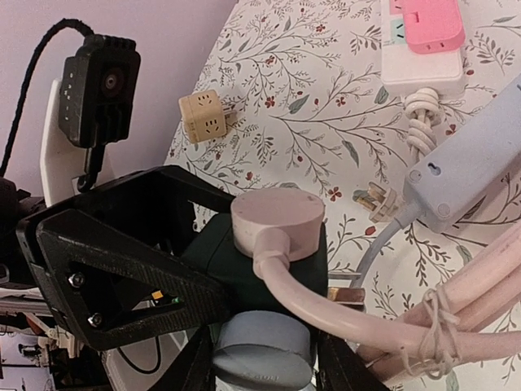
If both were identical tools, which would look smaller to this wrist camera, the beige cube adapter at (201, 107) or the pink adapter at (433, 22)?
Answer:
The beige cube adapter.
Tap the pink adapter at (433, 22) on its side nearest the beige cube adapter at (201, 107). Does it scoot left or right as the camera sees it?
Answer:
Right.
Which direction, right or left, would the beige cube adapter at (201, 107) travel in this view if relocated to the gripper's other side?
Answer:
Right.
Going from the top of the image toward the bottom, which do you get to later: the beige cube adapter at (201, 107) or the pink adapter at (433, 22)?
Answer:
The beige cube adapter.
